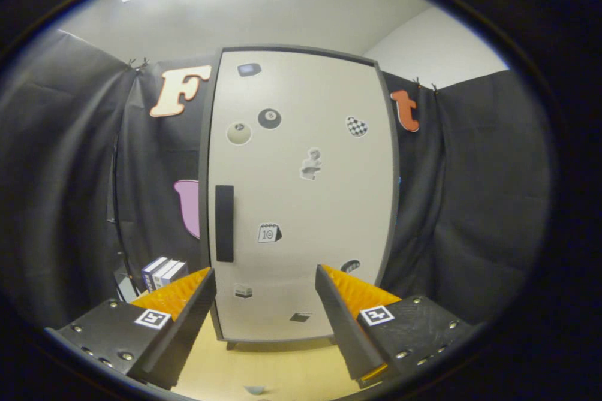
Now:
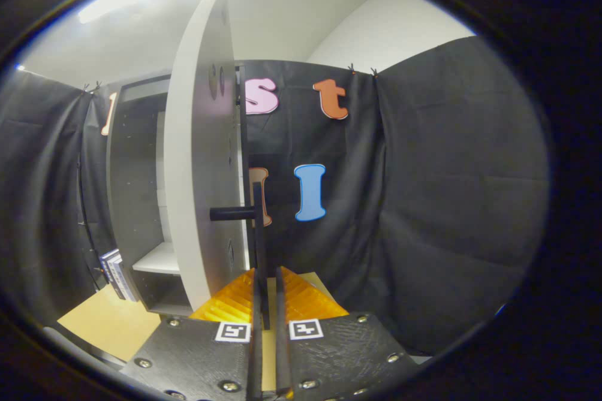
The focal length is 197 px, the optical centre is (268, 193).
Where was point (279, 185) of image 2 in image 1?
hidden
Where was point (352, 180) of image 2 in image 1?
[420, 192]
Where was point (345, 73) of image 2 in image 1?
[412, 86]
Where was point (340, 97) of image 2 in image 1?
[412, 110]
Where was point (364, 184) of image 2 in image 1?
[428, 197]
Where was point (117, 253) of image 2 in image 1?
[164, 262]
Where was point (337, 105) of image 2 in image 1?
[411, 118]
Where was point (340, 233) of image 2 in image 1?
[402, 244]
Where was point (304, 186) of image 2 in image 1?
hidden
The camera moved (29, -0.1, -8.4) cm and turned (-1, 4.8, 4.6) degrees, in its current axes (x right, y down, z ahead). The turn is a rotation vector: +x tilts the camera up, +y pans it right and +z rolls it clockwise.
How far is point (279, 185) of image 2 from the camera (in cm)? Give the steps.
In image 1: hidden, so can't triangulate
Depth ~ 95.6 cm
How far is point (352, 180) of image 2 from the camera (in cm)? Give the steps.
In image 1: (420, 192)
Lens distortion: too large to triangulate
Depth ~ 97.6 cm
